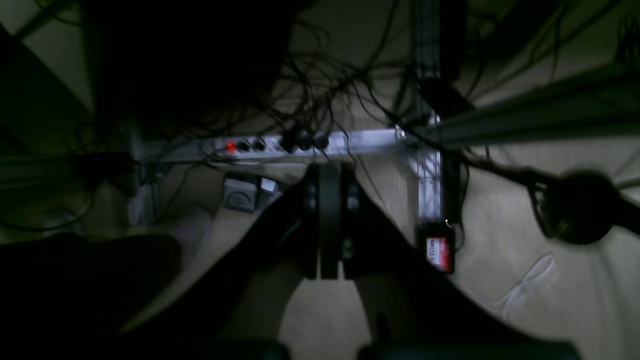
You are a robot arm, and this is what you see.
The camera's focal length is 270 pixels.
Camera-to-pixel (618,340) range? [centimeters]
Pixel (618,340) appears at a camera distance of 40.3 cm.
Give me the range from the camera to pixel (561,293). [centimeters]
In camera coordinates, pixel (561,293) has a depth of 40.7 cm.
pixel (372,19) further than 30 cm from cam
yes
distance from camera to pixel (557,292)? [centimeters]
The camera sees pixel (557,292) at a depth of 40.7 cm.
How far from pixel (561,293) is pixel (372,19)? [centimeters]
Taking depth into account, pixel (372,19) and pixel (561,293) are 49.8 cm apart.
